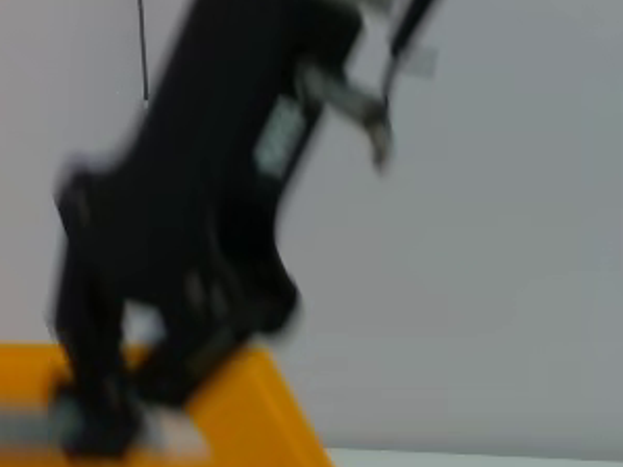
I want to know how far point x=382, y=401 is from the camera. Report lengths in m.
0.845
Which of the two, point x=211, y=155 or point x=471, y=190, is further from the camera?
point x=471, y=190
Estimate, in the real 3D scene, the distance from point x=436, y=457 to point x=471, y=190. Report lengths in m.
0.174
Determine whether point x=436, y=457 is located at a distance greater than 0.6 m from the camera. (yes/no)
Yes.
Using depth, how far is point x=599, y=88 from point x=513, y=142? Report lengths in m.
0.061
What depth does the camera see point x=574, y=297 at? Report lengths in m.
0.801
